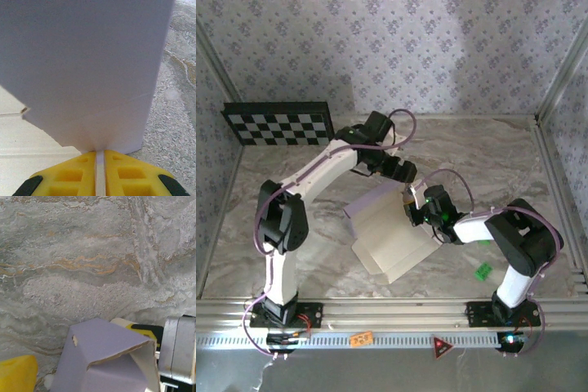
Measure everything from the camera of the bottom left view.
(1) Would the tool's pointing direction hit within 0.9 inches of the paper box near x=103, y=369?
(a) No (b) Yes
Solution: (b) Yes
